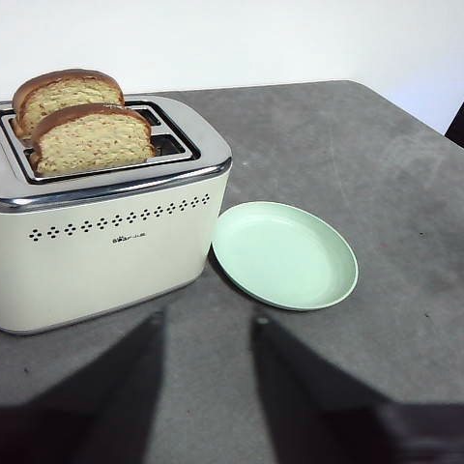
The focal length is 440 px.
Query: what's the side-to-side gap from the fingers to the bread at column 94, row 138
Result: Left: 0.096 meters
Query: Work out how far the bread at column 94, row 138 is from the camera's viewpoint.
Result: 0.363 meters
